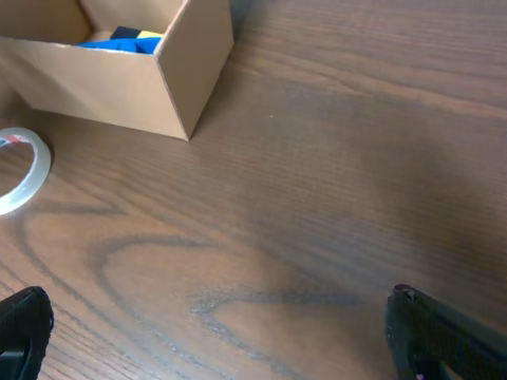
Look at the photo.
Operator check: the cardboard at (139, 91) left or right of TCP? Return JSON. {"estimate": "left"}
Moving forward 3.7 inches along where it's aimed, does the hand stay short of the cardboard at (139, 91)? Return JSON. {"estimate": true}
